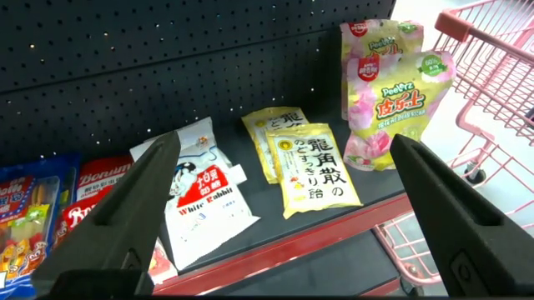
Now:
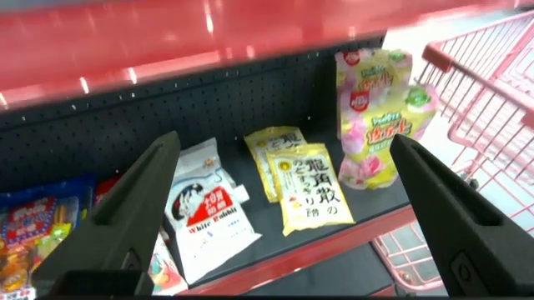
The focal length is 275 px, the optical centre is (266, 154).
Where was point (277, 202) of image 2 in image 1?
[277, 183]
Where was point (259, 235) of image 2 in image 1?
[257, 218]
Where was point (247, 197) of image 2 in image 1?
[244, 178]
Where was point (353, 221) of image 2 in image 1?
[360, 203]
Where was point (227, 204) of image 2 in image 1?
[222, 184]
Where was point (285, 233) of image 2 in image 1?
[286, 216]
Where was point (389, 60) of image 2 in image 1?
[398, 31]
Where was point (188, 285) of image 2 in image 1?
[178, 271]
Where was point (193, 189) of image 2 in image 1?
[185, 168]
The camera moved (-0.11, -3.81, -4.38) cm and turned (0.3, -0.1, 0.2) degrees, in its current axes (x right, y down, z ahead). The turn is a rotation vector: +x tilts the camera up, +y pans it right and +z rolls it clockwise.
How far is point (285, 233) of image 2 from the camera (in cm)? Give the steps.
Same point in image 1: (286, 216)
Lens distortion: small
Without the rotation = (286, 216) rotated by (-0.3, 0.1, -0.2) degrees = (287, 217)
Parallax in y = 217 - 233 = -16 px
Pixels from centre = 217 - 154 = 63 px
Depth = (focal length * move down - pixels from centre * move ahead) / parallax = (275 * (-3.81) - 63 * (-4.38)) / (-16) = (-1047.75 - (-275.94)) / (-16) = -771.81 / (-16) = 48.2 cm
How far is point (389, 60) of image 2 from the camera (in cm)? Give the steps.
Same point in image 1: (398, 31)
Lens distortion: small
Without the rotation = (398, 31) rotated by (-0.3, 0.1, -0.2) degrees = (398, 32)
Parallax in y = 32 - 60 = -28 px
Pixels from centre = 32 - 154 = -122 px
Depth = (focal length * move down - pixels from centre * move ahead) / parallax = (275 * (-3.81) - (-122) * (-4.38)) / (-28) = (-1047.75 - 534.36) / (-28) = -1582.11 / (-28) = 56.5 cm
